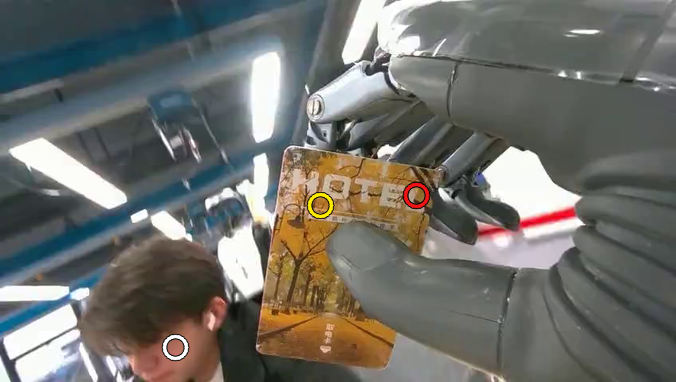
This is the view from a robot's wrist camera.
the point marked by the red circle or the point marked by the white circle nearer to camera That's the point marked by the red circle.
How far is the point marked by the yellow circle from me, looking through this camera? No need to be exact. About 119 millimeters from the camera.
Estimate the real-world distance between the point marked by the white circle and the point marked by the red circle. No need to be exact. I get 598 millimeters.
